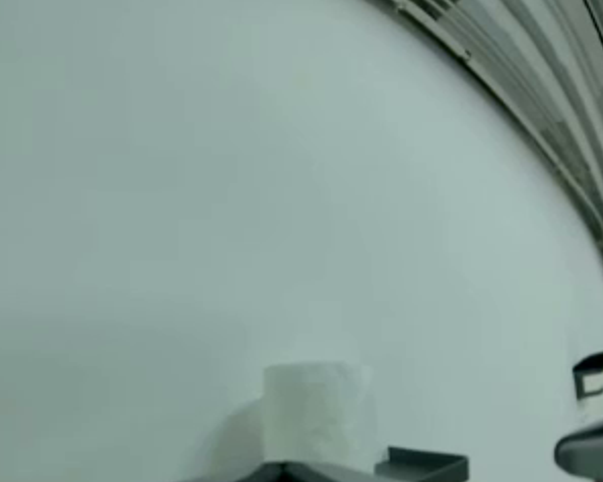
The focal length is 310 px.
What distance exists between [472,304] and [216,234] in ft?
1.610

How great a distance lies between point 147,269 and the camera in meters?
0.252

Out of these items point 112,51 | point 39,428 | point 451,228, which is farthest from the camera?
point 451,228

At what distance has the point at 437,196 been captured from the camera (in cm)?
62.9

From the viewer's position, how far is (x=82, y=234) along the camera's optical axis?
23.0 cm

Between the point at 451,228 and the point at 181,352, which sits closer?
the point at 181,352

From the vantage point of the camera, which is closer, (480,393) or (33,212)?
(33,212)

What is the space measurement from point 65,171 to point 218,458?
299 millimetres

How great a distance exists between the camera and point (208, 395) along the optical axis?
0.756ft

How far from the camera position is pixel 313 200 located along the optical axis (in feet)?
1.364

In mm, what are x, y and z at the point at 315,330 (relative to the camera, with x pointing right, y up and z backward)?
(17, -97, -326)

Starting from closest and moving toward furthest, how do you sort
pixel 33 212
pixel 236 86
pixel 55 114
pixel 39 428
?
pixel 39 428
pixel 33 212
pixel 55 114
pixel 236 86

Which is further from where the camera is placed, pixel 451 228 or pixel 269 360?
pixel 451 228

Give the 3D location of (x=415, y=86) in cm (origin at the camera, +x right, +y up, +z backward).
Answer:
(32.6, 45.1, -85.9)

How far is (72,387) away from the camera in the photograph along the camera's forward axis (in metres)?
0.174

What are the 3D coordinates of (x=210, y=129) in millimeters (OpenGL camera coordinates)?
(-109, 141, -371)

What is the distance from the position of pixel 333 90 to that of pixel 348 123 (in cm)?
8.7

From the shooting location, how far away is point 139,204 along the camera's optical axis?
0.275 metres

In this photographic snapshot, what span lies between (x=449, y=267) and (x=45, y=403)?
0.608 metres

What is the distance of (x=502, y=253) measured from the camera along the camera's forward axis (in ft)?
2.370

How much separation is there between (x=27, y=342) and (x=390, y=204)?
0.515m

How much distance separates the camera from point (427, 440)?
358 millimetres

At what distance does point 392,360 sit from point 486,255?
0.432 meters
